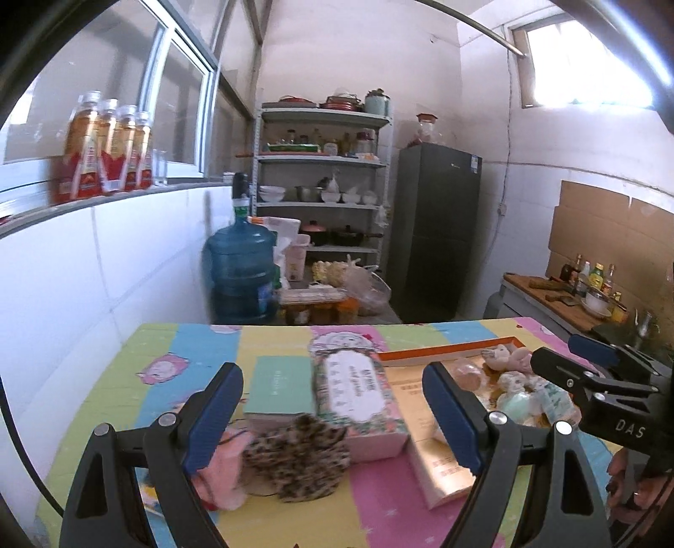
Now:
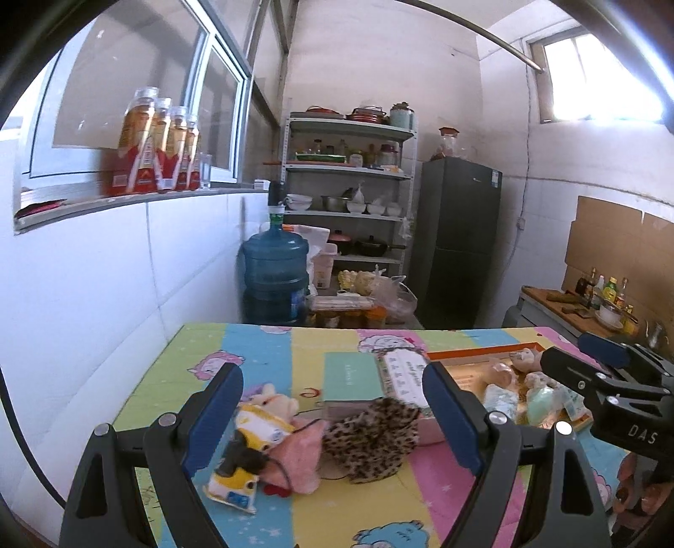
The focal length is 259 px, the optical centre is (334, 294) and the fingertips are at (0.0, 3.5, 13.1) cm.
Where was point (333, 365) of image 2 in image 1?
[262, 371]
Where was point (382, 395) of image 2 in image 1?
[307, 409]
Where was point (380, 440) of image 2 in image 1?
[307, 458]
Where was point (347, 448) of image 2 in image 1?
[273, 464]
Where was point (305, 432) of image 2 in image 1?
[229, 445]
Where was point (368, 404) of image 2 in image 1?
[291, 419]
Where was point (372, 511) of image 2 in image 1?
[303, 533]
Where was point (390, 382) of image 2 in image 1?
[326, 391]
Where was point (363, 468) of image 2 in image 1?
[292, 486]
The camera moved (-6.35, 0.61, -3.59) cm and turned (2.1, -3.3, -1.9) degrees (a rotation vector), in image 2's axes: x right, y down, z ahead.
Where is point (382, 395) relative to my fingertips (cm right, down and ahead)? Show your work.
In image 1: (307, 409)
Lens distortion: too large to triangulate
Estimated depth ≈ 25.6 cm
Right of the camera ≈ 5.1 cm
Down from the camera ≈ 10.7 cm
From the fingertips = (right, down, depth) − fingertips = (5.1, 10.7, 25.6) − (0.0, 3.5, 13.1) = (5.1, 7.2, 12.5) cm
Between the fingers? no
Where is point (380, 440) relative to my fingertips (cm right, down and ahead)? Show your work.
In image 1: (307, 458)
Lens distortion: too large to triangulate
Estimated depth ≈ 22.8 cm
Right of the camera ≈ 4.6 cm
Down from the camera ≈ 14.6 cm
From the fingertips = (right, down, depth) − fingertips = (4.6, 14.6, 22.8) − (0.0, 3.5, 13.1) = (4.6, 11.1, 9.7) cm
Between the fingers? no
